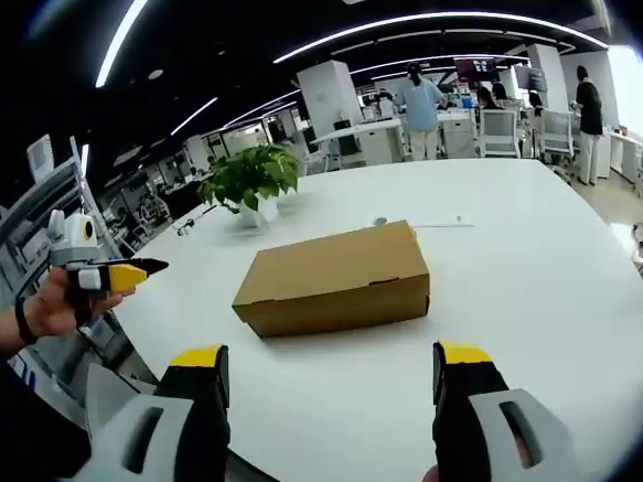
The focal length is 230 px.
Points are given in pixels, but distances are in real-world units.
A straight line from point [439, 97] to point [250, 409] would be 2.93m long.
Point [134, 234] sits 4.06m from the camera.
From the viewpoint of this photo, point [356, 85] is 5.30m away.
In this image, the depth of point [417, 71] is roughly 1.89m.
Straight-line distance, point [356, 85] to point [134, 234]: 6.77m.
